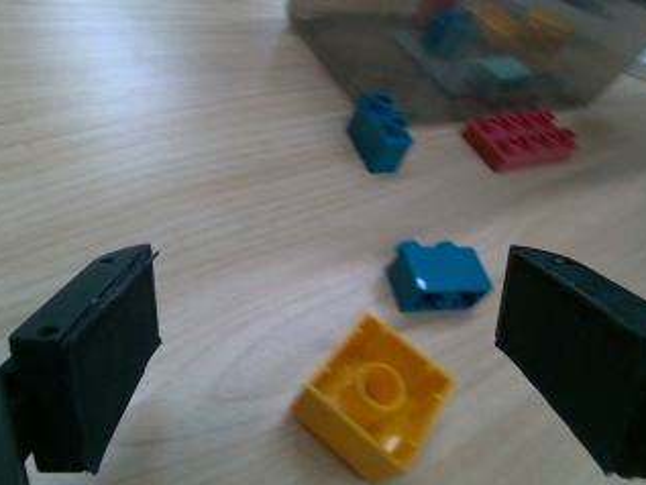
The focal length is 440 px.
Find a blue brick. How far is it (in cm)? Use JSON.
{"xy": [380, 137], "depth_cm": 19.6}
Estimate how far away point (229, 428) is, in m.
0.123
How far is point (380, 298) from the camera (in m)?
0.163
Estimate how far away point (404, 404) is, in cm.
12.3
